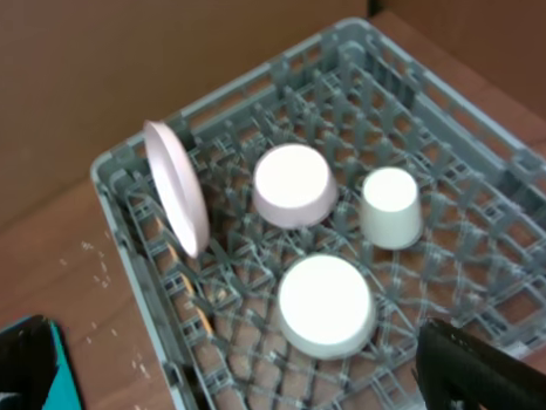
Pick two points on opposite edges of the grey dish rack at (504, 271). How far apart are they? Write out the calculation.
Real span ~ 48.4 cm
Opposite edges: (149, 329), (521, 143)
Span in pixels = sqrt((521 - 149)**2 + (329 - 143)**2) = 416 px
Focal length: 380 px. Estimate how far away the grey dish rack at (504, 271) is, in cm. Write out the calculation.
Distance from the camera = focal length * real span / span in pixels = 380 * 48.4 / 416 = 44.2 cm
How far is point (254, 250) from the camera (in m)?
0.55
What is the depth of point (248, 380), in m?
0.47
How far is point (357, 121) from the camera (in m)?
0.57
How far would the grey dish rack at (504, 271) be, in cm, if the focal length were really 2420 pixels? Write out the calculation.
Distance from the camera = focal length * real span / span in pixels = 2420 * 48.4 / 416 = 281.6 cm
